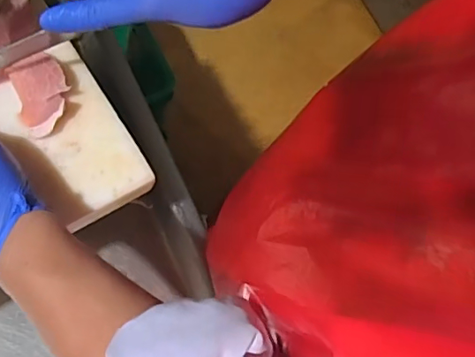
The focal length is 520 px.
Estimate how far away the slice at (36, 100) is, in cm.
40.8
